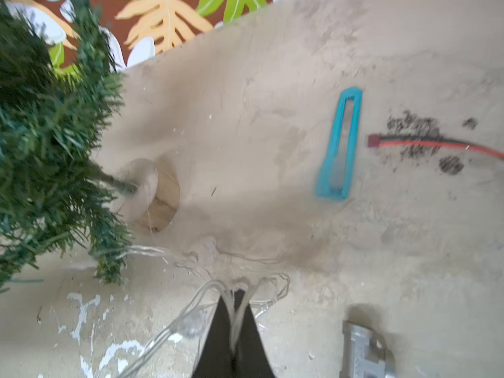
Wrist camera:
Q: If this photo is mirrored horizontally, which side of the tree will the teal box cutter be on, left or right?
A: left
Q: Suppose the planner flips the frame vertically. Which side, left or right, holds the tree?
A: left
Q: In an unaltered print of this photo, which half, right or left, should you tell a friend to check for the teal box cutter?
A: right
Q: A rangefinder aimed at the teal box cutter accidentally measured the tree instead. Is the resulting reading for the teal box cutter too low or too high?
A: too low
